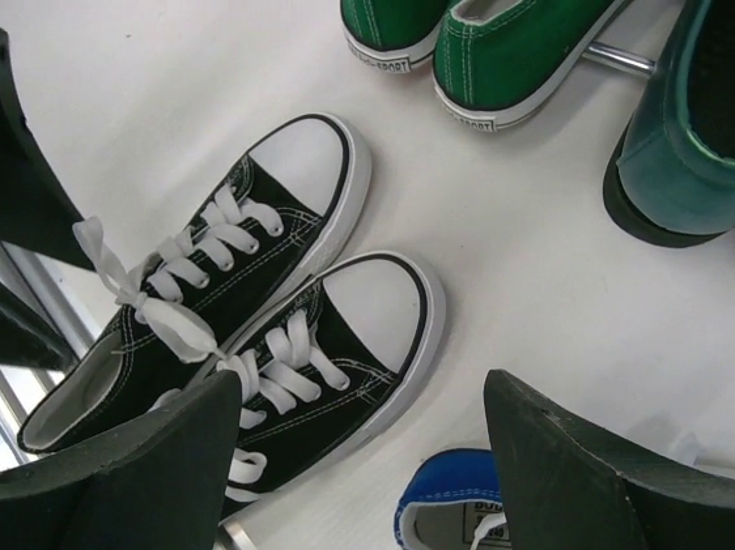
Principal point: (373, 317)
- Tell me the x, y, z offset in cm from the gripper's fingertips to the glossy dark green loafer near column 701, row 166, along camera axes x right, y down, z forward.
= (13.4, -8.0, 5.2)
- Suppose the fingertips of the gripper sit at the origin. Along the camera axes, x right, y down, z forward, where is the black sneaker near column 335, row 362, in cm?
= (-1.7, 0.4, 12.6)
